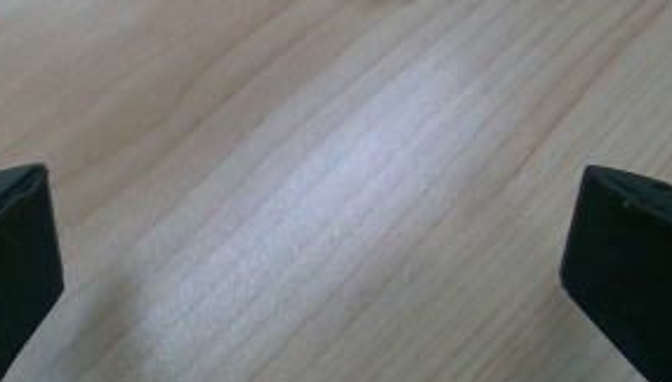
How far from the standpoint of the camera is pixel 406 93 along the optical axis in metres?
0.137

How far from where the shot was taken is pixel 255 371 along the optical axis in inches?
4.05

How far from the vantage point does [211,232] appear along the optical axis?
0.115 meters

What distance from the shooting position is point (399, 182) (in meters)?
0.125

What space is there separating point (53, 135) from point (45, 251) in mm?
55

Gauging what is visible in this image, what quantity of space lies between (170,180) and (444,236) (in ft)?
0.214

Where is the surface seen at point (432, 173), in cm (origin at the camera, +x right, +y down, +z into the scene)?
(2.3, -0.4, 12.7)

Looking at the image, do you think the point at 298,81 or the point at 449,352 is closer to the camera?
the point at 449,352

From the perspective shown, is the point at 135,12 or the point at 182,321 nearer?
the point at 182,321

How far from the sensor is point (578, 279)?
92mm

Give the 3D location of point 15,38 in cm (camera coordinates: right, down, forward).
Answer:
(-8.9, -4.3, 13.3)

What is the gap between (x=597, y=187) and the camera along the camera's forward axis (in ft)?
0.280

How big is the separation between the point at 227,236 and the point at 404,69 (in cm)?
6.6

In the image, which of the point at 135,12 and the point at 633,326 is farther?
the point at 135,12

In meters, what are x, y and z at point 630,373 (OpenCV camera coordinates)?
(0.060, 0.037, 0.112)

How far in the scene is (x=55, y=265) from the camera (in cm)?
8.1

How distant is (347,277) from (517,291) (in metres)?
0.037

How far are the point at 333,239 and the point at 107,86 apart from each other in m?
0.072

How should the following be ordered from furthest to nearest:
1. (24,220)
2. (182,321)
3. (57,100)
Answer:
1. (57,100)
2. (182,321)
3. (24,220)

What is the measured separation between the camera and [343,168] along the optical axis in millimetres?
125

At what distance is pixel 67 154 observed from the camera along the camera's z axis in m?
0.119

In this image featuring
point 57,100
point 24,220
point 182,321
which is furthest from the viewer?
point 57,100

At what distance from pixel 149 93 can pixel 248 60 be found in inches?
1.10
